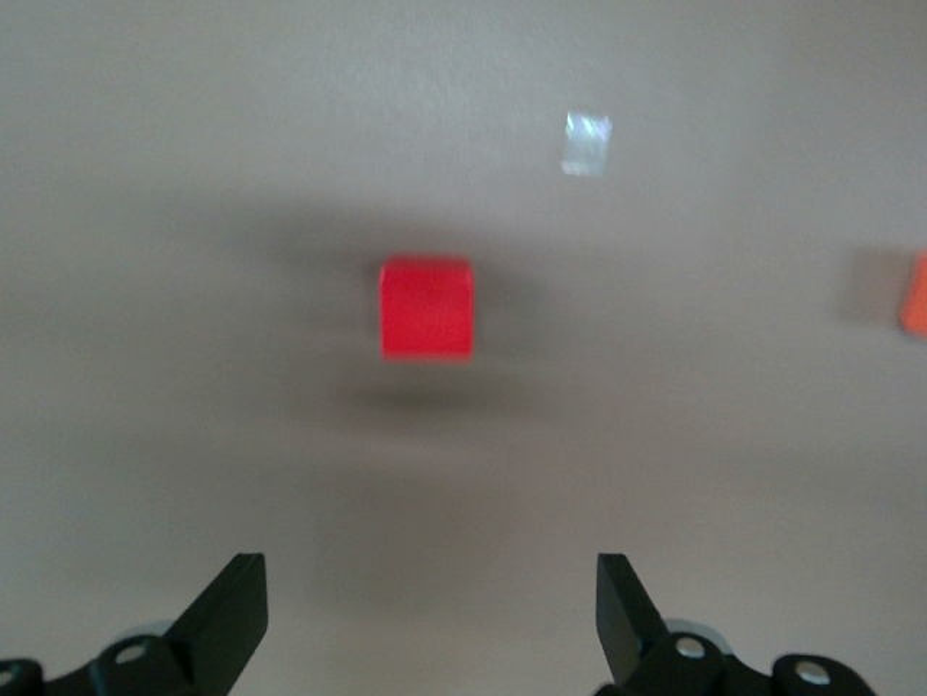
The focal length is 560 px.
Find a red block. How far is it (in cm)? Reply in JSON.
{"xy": [429, 309], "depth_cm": 29.4}
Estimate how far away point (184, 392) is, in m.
0.35
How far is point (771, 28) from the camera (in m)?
0.30
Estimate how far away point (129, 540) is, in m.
0.38
